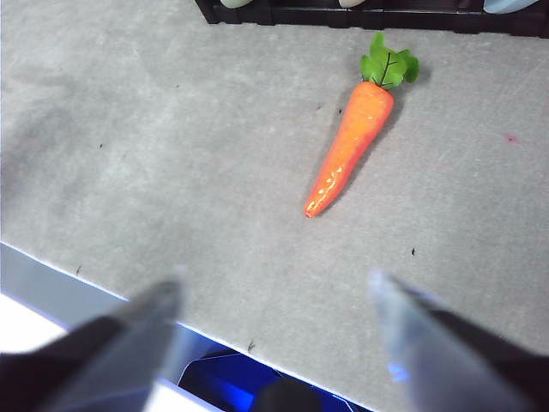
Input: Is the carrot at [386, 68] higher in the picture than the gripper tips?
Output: yes
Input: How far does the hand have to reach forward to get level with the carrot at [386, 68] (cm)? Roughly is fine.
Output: ~26 cm
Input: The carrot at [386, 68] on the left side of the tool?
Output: no
